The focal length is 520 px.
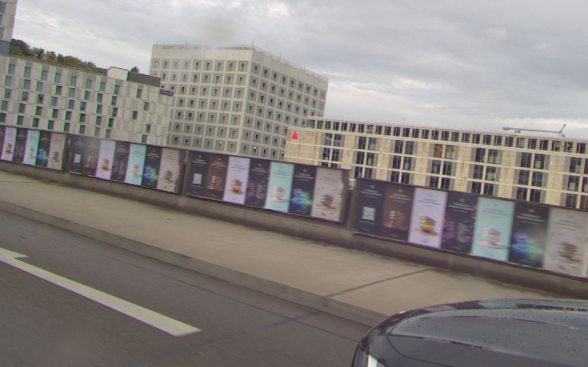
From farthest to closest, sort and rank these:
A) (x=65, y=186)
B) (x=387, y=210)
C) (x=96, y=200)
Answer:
(x=65, y=186) > (x=96, y=200) > (x=387, y=210)

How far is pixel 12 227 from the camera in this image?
8.13 m

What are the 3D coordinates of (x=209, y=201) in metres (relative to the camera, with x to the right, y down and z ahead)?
(-1.66, 0.34, 10.71)

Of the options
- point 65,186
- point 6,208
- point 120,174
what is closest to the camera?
point 6,208

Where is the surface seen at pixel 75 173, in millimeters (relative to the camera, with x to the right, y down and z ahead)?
(-5110, -244, 13199)

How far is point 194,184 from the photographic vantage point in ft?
35.5

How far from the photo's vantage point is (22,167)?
14581mm

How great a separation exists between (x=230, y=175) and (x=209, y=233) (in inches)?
74.9

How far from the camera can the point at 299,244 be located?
855 cm

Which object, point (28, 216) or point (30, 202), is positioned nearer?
point (28, 216)

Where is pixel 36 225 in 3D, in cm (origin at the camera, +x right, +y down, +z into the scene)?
(-387, 61, 858)

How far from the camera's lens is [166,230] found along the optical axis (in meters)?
8.56

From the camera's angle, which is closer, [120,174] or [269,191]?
[269,191]

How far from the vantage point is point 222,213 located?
10.4m

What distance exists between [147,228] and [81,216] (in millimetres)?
1197

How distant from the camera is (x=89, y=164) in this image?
12899mm

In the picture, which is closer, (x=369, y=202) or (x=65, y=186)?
(x=369, y=202)

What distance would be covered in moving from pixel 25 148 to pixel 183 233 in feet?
26.5

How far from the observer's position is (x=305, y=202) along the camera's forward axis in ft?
30.4

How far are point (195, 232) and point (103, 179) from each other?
4927mm

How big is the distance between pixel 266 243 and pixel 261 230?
1408mm

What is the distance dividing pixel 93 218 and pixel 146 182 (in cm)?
294

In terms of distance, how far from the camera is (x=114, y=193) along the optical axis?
1235 cm
